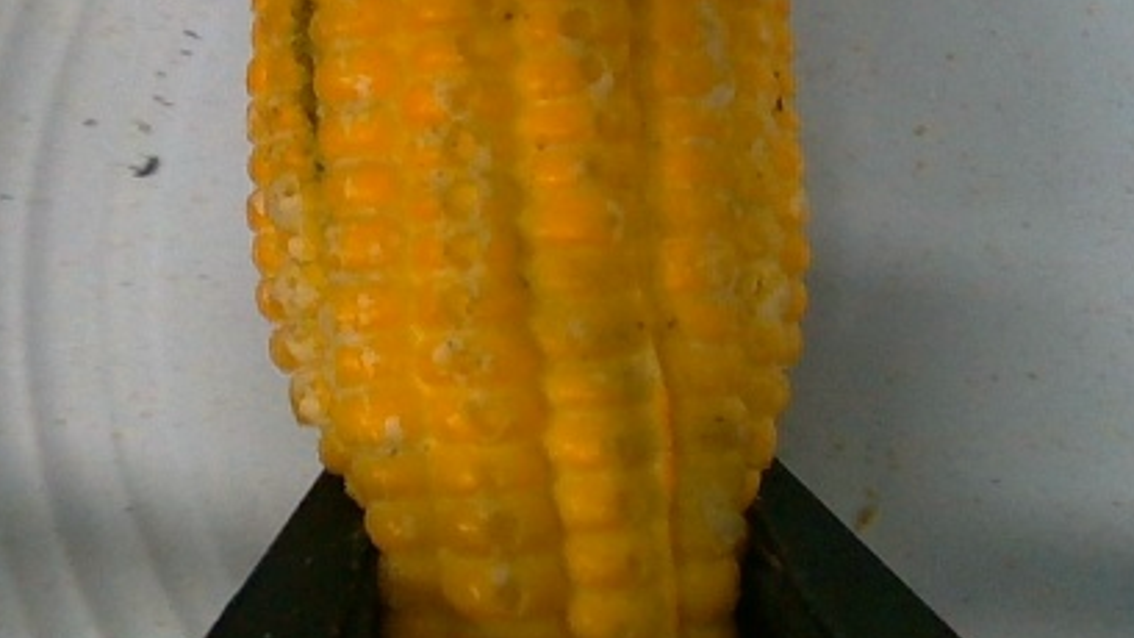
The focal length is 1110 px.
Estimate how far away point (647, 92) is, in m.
0.079
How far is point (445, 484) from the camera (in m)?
0.077
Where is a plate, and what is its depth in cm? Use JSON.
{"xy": [20, 459], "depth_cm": 13.0}
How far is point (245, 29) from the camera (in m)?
0.135
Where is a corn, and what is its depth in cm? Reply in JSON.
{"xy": [525, 209], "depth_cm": 7.7}
